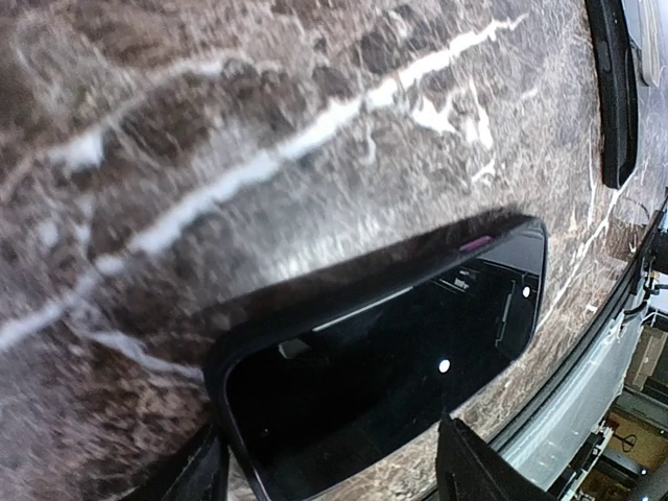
> Estimate the distance from the camera to the surface at x=532, y=406. Answer in cm. Number only.
23.7
> For this image, determine the depth of the surface at x=342, y=22. Answer in cm. Number only.
8.1
> Which sits further from the lens, the surface at x=125, y=233 or the surface at x=546, y=207?
surface at x=546, y=207
> How far is the surface at x=207, y=395 from me, looking through this camera, in cm? Number only.
8.9
